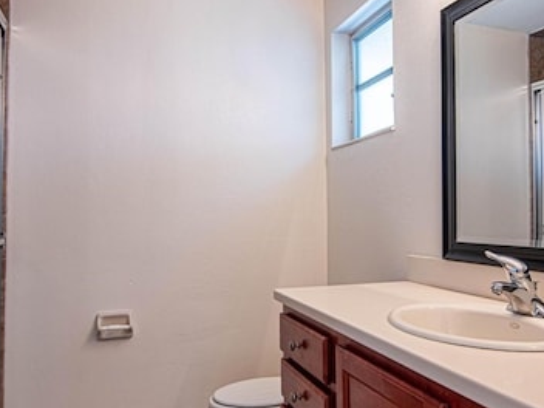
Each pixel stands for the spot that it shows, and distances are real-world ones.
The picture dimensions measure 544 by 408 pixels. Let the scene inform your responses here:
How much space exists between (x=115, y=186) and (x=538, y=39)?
1843 millimetres

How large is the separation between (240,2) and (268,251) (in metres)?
1.30

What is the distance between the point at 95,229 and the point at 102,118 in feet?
1.71

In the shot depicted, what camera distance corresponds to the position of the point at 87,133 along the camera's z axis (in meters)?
2.32

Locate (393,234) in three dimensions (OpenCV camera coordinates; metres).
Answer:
(0.50, 0.12, 1.99)

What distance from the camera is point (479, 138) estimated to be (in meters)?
1.53

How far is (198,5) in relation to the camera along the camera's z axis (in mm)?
2493

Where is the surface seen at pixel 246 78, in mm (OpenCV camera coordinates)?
(-128, -654, 2551)

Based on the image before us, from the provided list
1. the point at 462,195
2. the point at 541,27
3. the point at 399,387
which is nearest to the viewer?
the point at 399,387

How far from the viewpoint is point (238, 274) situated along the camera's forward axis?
8.23 feet

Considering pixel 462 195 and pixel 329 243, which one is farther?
pixel 329 243

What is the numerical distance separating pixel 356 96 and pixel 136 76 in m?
1.11

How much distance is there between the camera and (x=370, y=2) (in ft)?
7.21

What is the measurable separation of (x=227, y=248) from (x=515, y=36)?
161 centimetres

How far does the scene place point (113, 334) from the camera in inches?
90.5

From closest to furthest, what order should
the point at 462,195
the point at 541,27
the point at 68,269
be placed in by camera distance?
the point at 541,27
the point at 462,195
the point at 68,269

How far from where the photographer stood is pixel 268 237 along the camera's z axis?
8.38 ft

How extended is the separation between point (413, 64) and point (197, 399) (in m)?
1.85

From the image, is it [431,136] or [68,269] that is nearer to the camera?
[431,136]

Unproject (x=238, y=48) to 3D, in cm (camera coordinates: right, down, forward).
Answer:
(-17, -80, 255)

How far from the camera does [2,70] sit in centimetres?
218

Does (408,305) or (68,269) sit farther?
(68,269)

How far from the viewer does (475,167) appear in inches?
60.7
